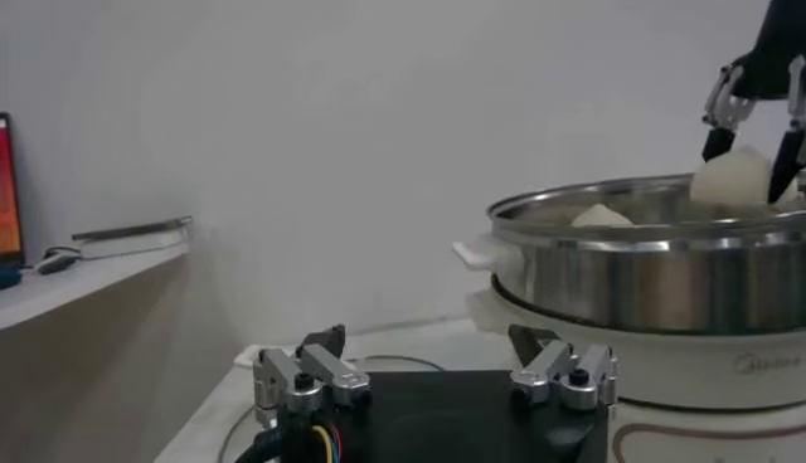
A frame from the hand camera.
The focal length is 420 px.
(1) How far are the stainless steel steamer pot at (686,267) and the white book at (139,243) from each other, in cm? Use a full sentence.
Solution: The actual distance between the stainless steel steamer pot at (686,267) and the white book at (139,243) is close to 68.2 cm.
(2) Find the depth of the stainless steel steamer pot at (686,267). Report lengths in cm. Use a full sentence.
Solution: Measured from the camera, the stainless steel steamer pot at (686,267) is 25.1 cm away.
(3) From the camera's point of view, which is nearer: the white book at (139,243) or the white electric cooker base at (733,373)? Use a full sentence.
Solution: Of the white book at (139,243) and the white electric cooker base at (733,373), nearest the camera position is the white electric cooker base.
